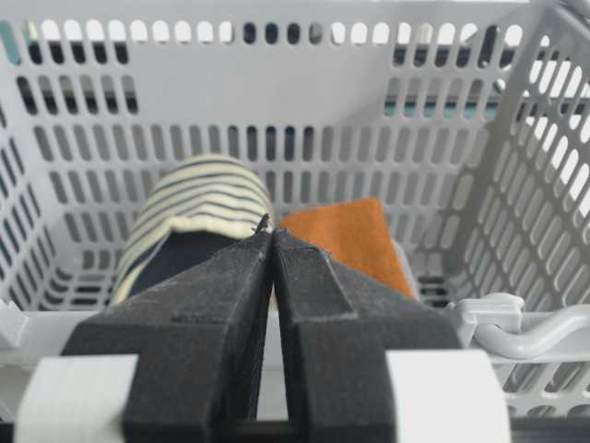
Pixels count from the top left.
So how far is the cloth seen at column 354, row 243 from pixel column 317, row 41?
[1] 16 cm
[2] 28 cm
1
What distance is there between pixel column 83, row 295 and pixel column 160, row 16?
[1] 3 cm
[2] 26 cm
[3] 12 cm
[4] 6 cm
2
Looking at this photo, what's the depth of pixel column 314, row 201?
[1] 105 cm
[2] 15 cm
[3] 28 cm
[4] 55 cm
4
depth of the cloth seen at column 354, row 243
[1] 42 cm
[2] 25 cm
1
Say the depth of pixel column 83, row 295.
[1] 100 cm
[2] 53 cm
2
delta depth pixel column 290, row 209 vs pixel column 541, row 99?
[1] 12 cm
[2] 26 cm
1
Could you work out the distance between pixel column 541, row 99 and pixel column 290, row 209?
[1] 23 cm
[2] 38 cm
1
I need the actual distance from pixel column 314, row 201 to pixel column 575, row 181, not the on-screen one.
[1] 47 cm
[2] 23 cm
2
